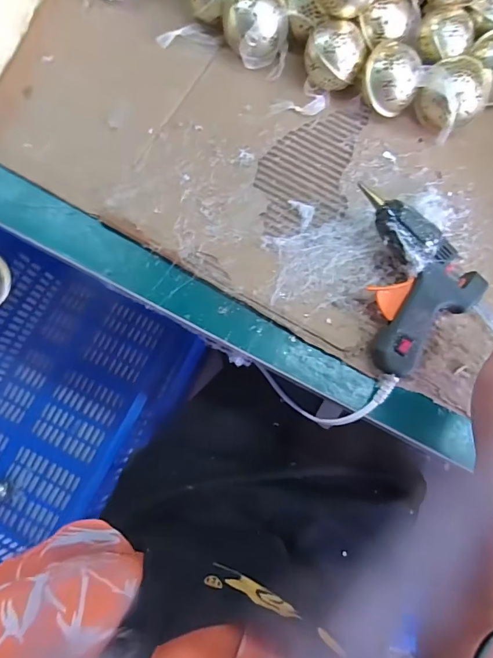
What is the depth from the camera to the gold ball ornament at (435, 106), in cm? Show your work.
Edge pixels: (416, 94), (489, 94)
Real span parallel to the image plane ≈ 6.6 cm
Apparent span = 489 - 416 = 73 px
Focal length ≈ 420 px
Depth = focal length · real span / apparent span = 420 · 6.6 / 73 = 38.0 cm
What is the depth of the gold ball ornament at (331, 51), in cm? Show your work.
Edge pixels: (330, 19), (330, 92)
Real span parallel to the image plane ≈ 6.8 cm
Apparent span = 92 - 19 = 73 px
Depth = focal length · real span / apparent span = 420 · 6.8 / 73 = 39.1 cm
